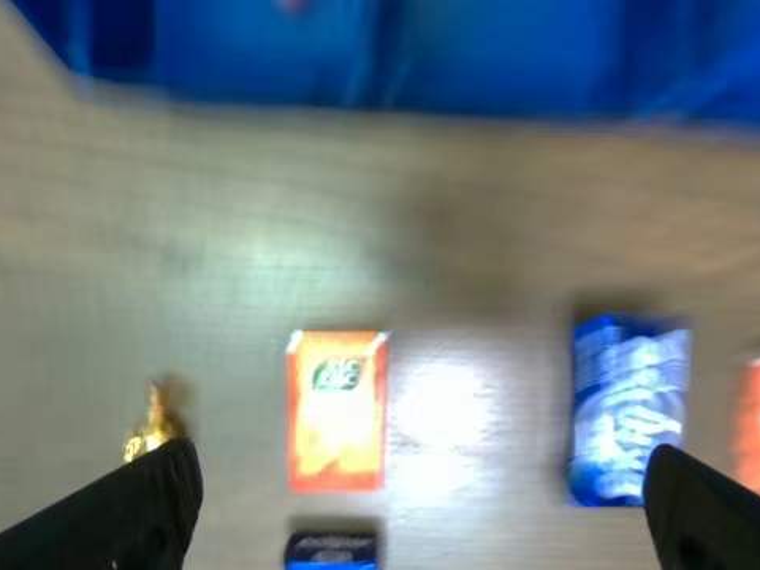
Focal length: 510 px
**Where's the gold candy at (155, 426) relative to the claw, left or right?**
Left.

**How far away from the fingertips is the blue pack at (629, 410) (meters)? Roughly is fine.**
0.15 m.

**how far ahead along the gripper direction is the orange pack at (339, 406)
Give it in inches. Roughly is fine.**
4 in.

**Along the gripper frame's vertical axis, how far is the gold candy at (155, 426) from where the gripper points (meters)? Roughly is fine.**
0.08 m down.

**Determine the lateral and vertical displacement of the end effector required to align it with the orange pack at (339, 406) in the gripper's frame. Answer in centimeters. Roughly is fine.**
4 cm left, 7 cm down.

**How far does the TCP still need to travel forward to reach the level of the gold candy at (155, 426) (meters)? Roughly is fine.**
0.09 m.

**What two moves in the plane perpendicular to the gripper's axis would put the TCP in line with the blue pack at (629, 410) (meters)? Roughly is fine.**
0.09 m right, 0.07 m down.

